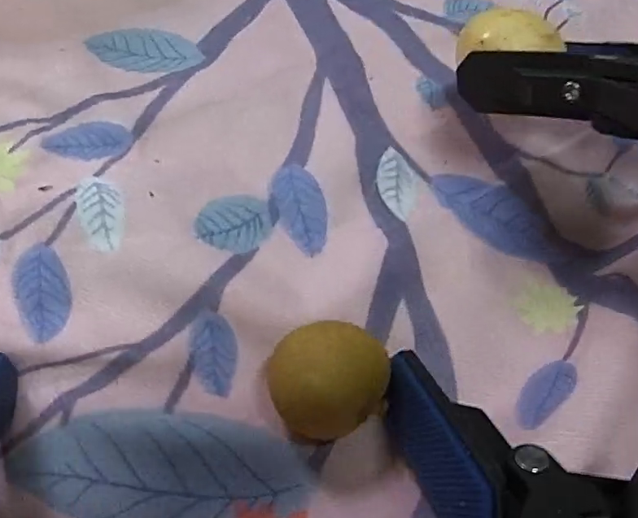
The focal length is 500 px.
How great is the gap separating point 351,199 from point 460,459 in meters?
0.088

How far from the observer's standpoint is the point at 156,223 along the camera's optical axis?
13.1 centimetres

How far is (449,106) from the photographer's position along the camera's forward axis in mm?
186

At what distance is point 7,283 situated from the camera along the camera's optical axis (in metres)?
0.111

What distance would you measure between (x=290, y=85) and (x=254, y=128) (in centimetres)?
2.7

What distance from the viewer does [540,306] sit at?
0.148 m

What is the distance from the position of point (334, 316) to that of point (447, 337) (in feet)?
0.108

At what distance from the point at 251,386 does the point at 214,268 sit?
33mm

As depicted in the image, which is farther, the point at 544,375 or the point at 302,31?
the point at 302,31

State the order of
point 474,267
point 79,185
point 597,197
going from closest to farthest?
point 79,185
point 474,267
point 597,197

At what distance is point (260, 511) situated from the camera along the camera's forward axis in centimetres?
10.3

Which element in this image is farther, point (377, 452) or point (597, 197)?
point (597, 197)

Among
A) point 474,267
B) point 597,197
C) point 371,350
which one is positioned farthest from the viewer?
point 597,197

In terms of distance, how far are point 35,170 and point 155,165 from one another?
0.037 m

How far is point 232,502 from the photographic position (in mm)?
102

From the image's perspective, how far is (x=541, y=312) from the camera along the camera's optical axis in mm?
147

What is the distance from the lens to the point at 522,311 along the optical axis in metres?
0.146

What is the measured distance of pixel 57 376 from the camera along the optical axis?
4.10 inches

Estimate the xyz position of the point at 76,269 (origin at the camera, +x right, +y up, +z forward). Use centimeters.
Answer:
(-6.2, -0.3, 11.8)

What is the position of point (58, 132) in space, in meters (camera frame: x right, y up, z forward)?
(-0.080, 0.039, 0.137)

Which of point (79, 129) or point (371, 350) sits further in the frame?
point (79, 129)

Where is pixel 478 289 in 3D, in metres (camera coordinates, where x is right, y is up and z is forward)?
(0.049, -0.010, 0.147)

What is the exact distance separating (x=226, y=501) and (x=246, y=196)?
0.084 metres
